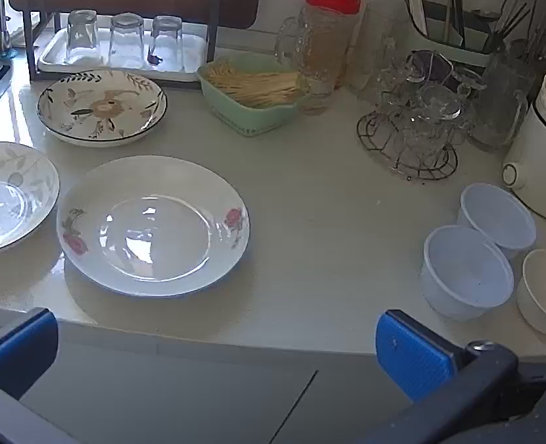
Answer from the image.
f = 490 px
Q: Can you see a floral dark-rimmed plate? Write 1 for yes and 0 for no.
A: 1
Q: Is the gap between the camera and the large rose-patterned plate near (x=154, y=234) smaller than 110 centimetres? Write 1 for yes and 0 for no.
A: 1
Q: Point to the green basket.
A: (x=249, y=96)
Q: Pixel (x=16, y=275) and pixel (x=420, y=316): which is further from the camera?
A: pixel (x=420, y=316)
